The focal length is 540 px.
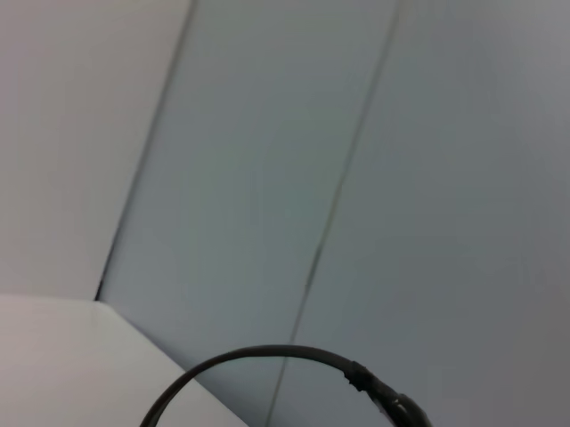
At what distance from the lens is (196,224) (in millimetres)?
724

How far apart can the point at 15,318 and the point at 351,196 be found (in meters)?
0.445

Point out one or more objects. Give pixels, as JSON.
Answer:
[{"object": "thin black cable", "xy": [268, 350]}]

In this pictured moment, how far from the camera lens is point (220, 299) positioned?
67.1cm

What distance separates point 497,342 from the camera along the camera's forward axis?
43.2cm

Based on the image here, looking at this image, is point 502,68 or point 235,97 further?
point 235,97

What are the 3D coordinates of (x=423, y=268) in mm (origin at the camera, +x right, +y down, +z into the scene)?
(120, 48, 489)

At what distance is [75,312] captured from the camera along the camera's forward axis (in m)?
0.763

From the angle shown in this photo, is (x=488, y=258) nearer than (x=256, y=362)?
Yes

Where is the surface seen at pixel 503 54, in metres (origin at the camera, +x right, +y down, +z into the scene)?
(0.184, -0.139, 0.472)

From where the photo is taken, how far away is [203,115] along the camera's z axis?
29.36 inches

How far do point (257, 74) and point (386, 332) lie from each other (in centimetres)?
36.4

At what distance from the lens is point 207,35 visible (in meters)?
0.765

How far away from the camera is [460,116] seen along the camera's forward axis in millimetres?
489

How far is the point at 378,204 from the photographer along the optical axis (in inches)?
21.10

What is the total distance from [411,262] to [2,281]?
56.8 centimetres

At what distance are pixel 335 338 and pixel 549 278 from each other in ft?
0.709

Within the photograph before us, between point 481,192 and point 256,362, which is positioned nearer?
point 481,192
